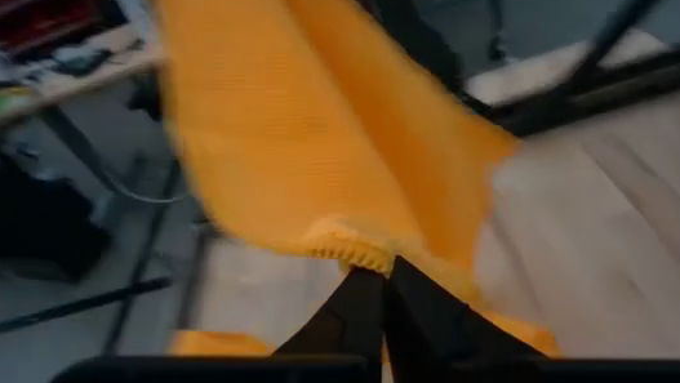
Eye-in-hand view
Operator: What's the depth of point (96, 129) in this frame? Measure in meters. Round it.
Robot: 3.24 meters
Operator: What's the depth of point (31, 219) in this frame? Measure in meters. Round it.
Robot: 1.93 meters
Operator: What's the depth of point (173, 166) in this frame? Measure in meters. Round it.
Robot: 2.52 meters
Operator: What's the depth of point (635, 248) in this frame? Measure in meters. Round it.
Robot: 0.39 meters
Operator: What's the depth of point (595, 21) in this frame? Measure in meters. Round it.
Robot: 2.12 meters
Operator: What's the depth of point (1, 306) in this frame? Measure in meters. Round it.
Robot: 2.16 meters
